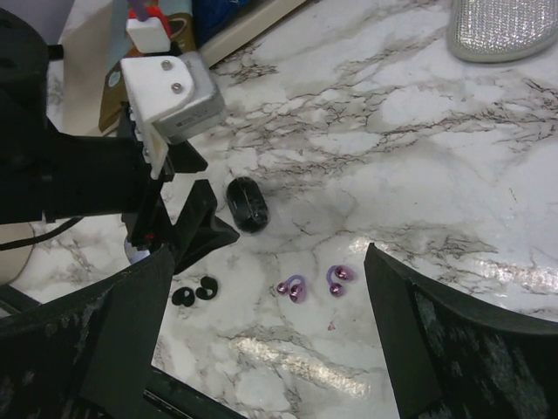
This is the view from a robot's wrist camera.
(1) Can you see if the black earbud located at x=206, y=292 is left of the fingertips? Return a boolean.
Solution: true
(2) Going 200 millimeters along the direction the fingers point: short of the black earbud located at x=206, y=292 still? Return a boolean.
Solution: false
